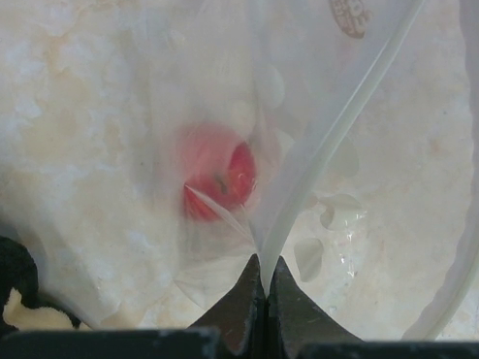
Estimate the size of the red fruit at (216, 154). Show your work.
Physical span ≈ 7.6 cm
Opposite edges: (214, 123), (221, 205)
Apparent span = √((221 - 214)² + (205 - 123)²) = 82 px
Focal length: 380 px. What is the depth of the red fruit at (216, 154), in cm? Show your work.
Depth = focal length · physical span / apparent span = 380 · 7.6 / 82 = 35.2 cm
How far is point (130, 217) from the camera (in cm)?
34.5
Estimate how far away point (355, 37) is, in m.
0.367
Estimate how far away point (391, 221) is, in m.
0.390
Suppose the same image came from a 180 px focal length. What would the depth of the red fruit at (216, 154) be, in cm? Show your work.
Depth = focal length · physical span / apparent span = 180 · 7.6 / 82 = 16.7 cm
